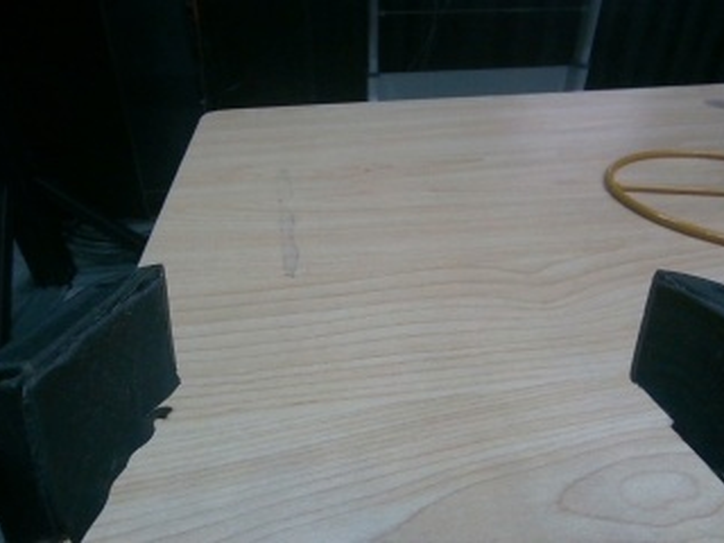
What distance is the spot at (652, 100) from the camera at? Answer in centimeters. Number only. 54.5
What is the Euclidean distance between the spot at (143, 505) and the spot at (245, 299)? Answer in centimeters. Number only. 10.8
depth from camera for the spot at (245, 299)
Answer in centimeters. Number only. 24.1
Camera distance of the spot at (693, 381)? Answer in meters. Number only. 0.079
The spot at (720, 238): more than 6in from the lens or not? yes
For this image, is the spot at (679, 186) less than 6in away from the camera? no
